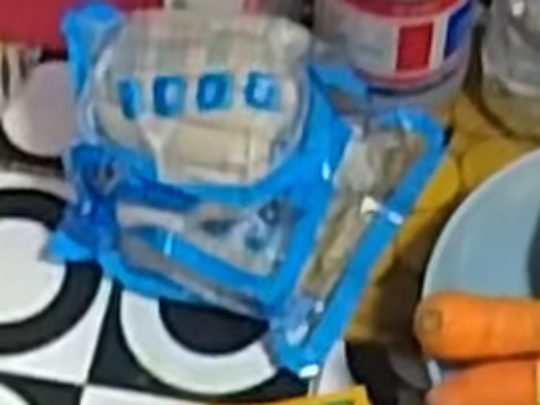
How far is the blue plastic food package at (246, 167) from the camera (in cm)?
65.7
